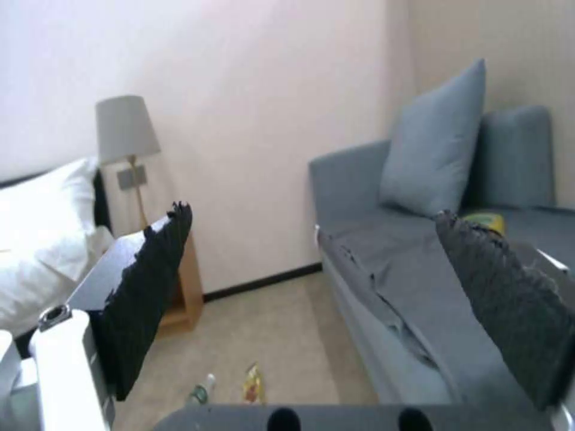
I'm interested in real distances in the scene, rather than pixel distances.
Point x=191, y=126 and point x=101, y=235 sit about 0.74 m from each other.
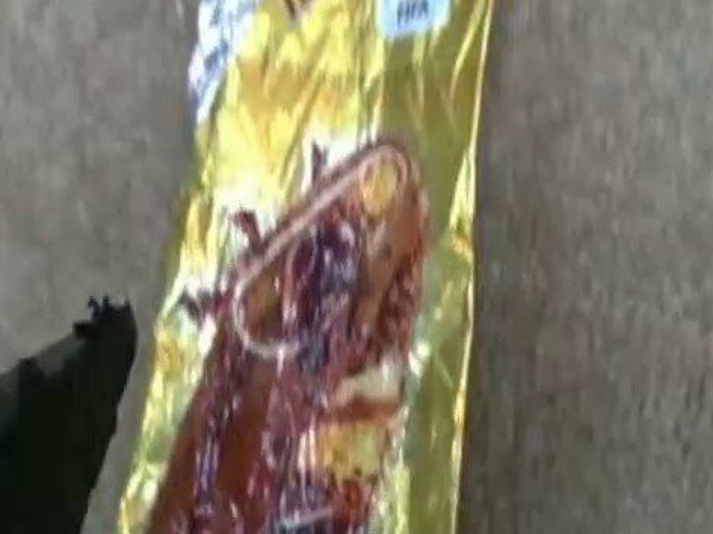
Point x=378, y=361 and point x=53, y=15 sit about 0.11 m from each other.
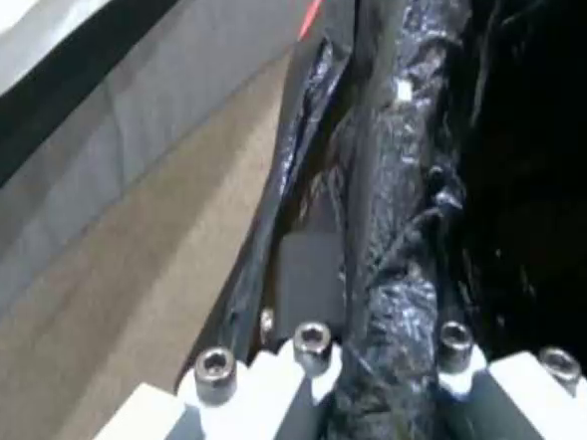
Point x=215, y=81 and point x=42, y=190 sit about 0.27 m from each other.
